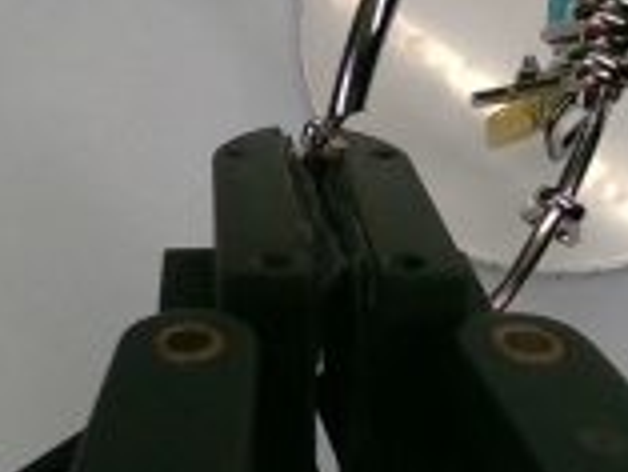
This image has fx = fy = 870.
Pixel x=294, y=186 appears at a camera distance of 10.2 centimeters.
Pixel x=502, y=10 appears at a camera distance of 29.7 centimeters.
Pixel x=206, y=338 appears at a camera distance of 7.5 centimeters.
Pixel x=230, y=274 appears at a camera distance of 7.9 centimeters.
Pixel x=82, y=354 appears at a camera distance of 32.5 centimeters.
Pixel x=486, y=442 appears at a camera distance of 7.0 centimeters.
